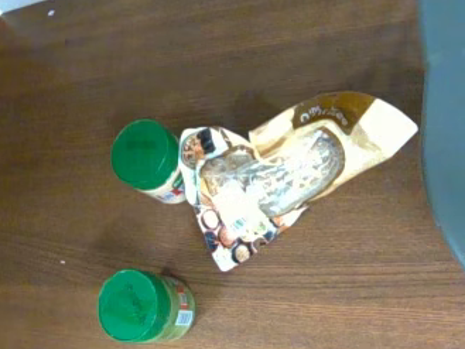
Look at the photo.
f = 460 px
### What's the overall length of the green-lidded jar at pixel x=146, y=307?
9.3 cm

### Tell me if the green-lidded jar at pixel x=146, y=307 is wider than 9.3 cm. Return a boolean.
false

